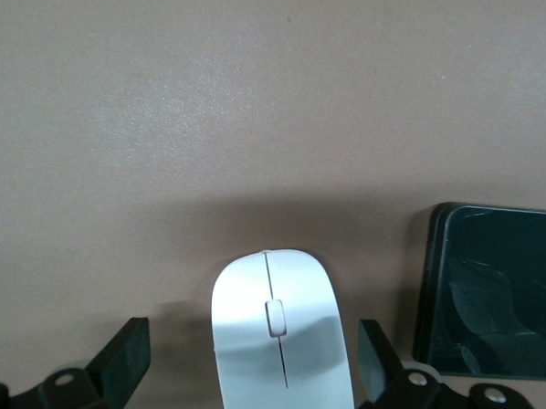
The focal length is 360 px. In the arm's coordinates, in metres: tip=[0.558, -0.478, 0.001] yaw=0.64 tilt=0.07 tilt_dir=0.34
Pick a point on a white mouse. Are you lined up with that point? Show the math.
White mouse: at (278, 337)
Where the gripper would land: (254, 327)
Error right in the image ~ 0.011 m
Error up in the image ~ 0.001 m
Image right, in the arm's axes = (cos(yaw), sin(yaw)) = (cos(0.64), sin(0.64)) = (0.802, 0.597)
Image up, in the arm's axes = (-sin(yaw), cos(yaw)) = (-0.597, 0.802)
Move = error right * image right + error up * image up = 0.011 * (0.802, 0.597) + 0.001 * (-0.597, 0.802) = (0.008, 0.007) m
Goal = tip + move = (0.558, -0.478) + (0.008, 0.007) = (0.566, -0.471) m
Distance to move = sqrt(0.008**2 + 0.007**2) = 0.011 m
Lined up (within 0.02 m)? 0.011 < 0.02, so yes
